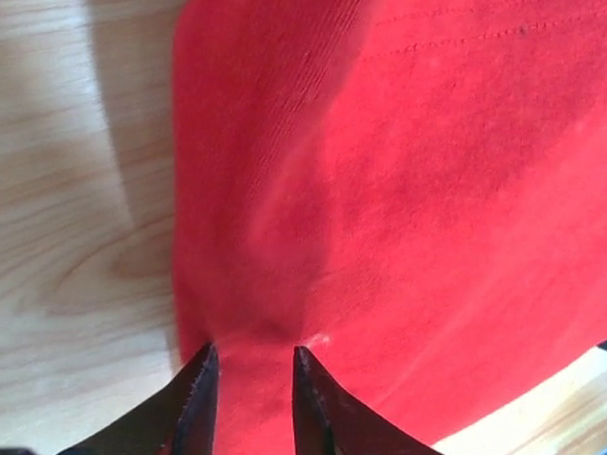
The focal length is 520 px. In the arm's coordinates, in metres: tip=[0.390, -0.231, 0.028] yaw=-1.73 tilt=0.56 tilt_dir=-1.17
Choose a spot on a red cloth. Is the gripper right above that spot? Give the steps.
Red cloth: pixel (425, 154)
Where the gripper would land: (246, 352)
Error right in the picture ≈ 0.056 m
Error up in the picture ≈ 0.051 m
Picture right, in the arm's axes = (cos(yaw), sin(yaw)) = (cos(-1.73), sin(-1.73)) = (-0.159, -0.987)
Picture up, in the arm's axes = (-sin(yaw), cos(yaw)) = (0.987, -0.159)
Move = error right × picture right + error up × picture up = 0.056 × (-0.159, -0.987) + 0.051 × (0.987, -0.159) = (0.041, -0.063) m
Target = tip + move = (0.390, -0.231) + (0.041, -0.063) = (0.431, -0.294) m
Distance to move = √(0.041² + (-0.063)²) = 0.075 m
Lined up (within 0.02 m)? 0.075 ≥ 0.02, so no
